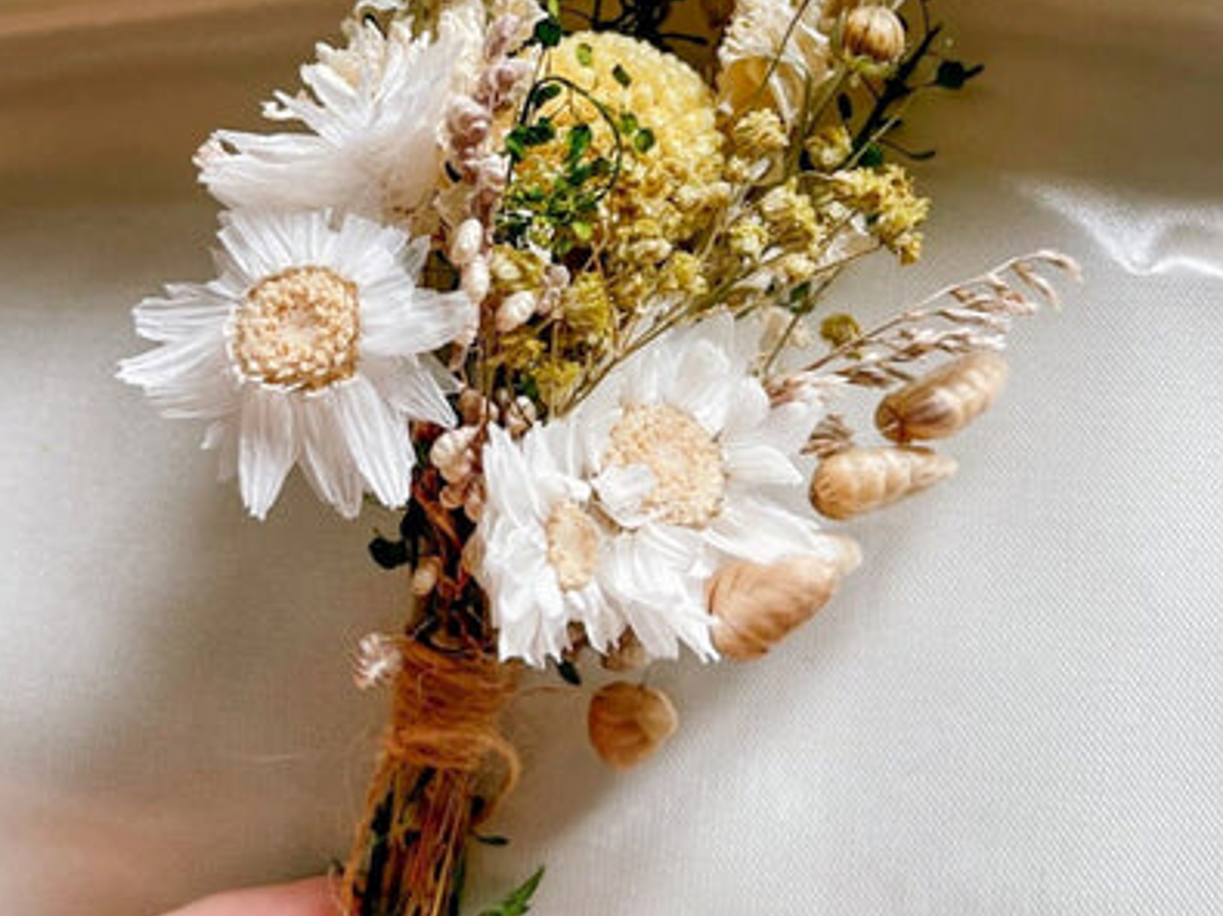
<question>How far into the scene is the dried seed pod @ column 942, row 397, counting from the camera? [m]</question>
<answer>0.254 meters.</answer>
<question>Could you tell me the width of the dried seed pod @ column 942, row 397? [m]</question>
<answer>0.006 meters.</answer>
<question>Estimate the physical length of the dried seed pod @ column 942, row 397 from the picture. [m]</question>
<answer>0.013 meters.</answer>
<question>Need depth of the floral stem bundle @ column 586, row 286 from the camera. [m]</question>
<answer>0.243 meters.</answer>
